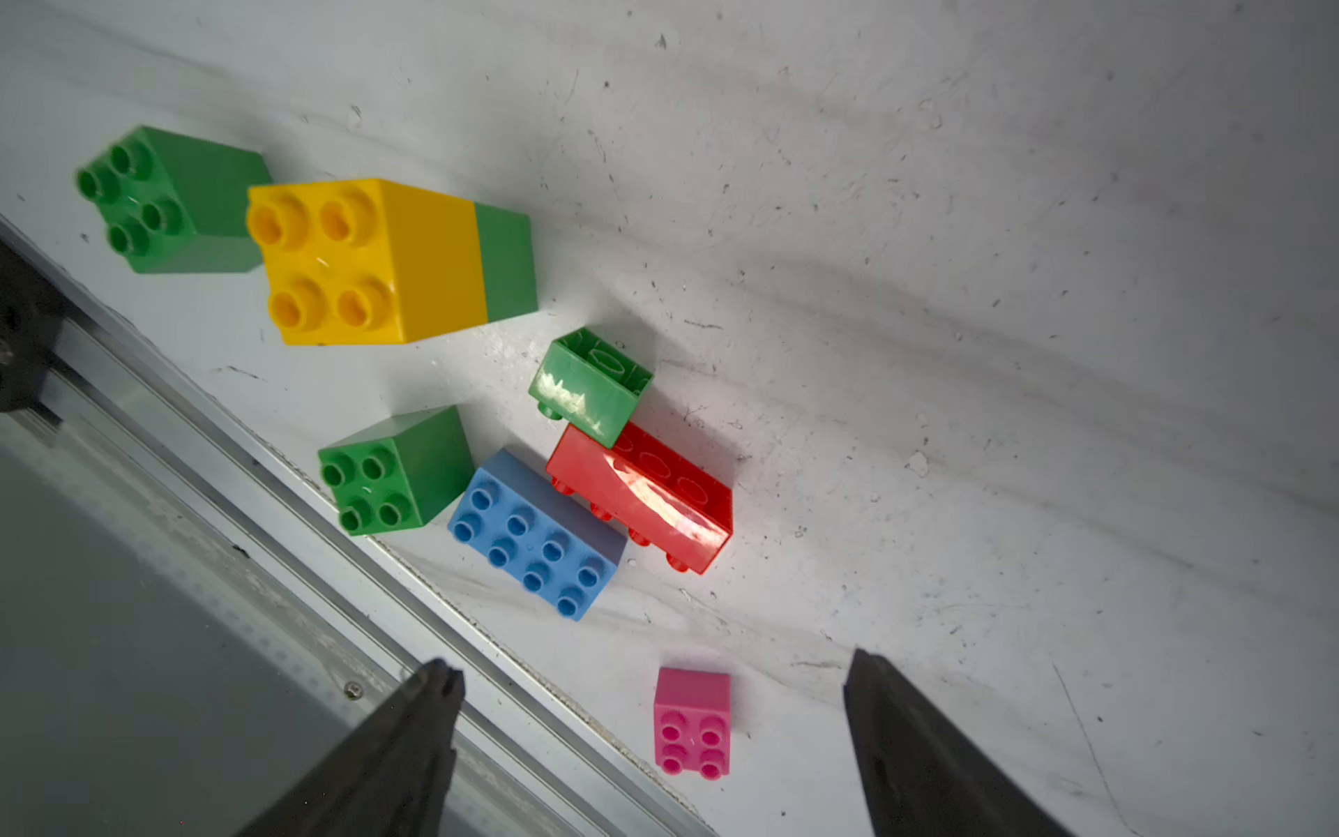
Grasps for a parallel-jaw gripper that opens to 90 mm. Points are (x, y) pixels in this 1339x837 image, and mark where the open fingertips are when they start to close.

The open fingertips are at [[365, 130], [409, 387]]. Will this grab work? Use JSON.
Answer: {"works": true}

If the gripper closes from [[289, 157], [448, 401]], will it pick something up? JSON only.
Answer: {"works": true}

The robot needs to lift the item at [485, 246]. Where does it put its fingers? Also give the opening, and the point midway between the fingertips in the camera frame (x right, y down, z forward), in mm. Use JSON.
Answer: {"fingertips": [[322, 153], [494, 365]], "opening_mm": 66, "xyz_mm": [-64, -39, 125]}

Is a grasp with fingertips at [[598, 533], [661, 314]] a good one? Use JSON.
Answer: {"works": true}

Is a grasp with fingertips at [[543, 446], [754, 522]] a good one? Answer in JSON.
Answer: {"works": true}

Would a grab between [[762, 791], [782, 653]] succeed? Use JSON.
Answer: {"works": false, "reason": "misses"}

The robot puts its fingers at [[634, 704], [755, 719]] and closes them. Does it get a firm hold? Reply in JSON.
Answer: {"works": true}

